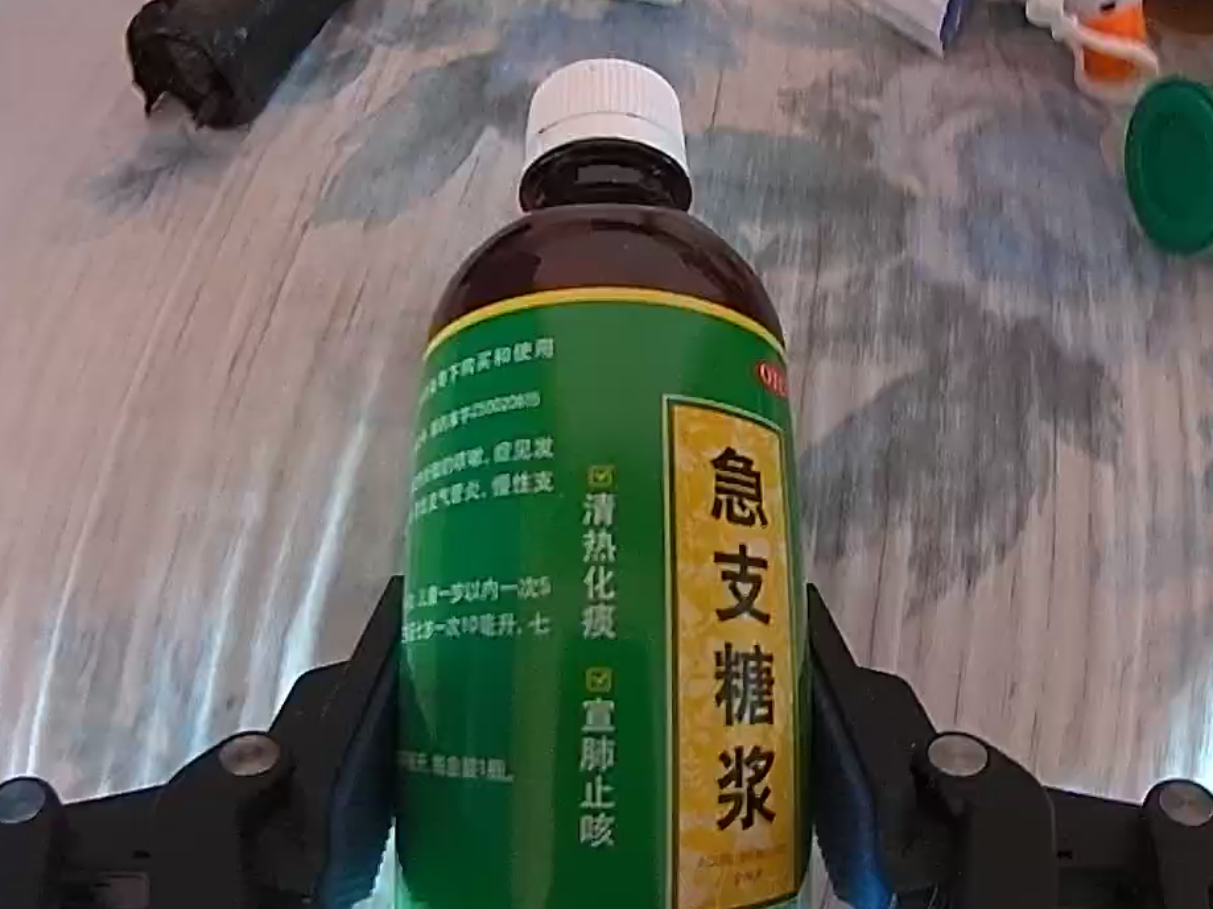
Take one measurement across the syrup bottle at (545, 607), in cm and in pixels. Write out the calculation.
Real size ≈ 4.6 cm
Edges: (403, 604), (803, 614)
Size in pixels = √((803 − 403)² + (614 − 604)²) = 400 px
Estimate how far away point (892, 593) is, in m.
0.13
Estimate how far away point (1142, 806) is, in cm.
6.3
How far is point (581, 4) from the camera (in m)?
0.18
